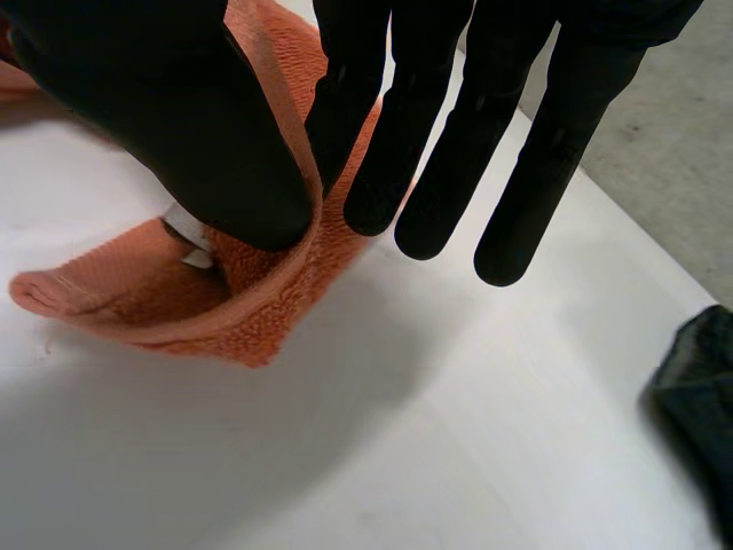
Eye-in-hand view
Query: What's nearer the camera in this picture, the spot at (693, 424) or the spot at (323, 485)?
Result: the spot at (323, 485)
Query: How far away does the spot at (583, 460) sit from the point where this was shot?
Result: 19.2 centimetres
Query: How far is the spot at (586, 196) to the spot at (513, 508)?
Result: 44.3 centimetres
Query: Measure the straight-line distance from the spot at (583, 460) to the spot at (674, 528).
Result: 5.2 centimetres
